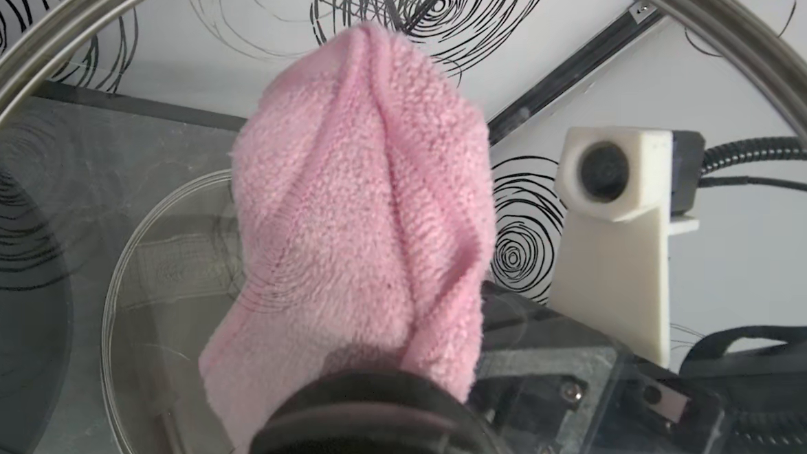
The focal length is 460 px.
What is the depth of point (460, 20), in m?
0.620
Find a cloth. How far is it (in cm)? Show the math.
Position in the image: (362, 178)
Edge pixels: (240, 230), (484, 268)
Apparent size = √((484 − 240)² + (268 − 230)²) = 247 px
Real size ≈ 6.1 cm
Distance from the camera = focal length × real size ÷ apparent size = 460 × 6.1 ÷ 247 = 11.4 cm
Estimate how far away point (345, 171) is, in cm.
11.1
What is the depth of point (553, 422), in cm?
15.6
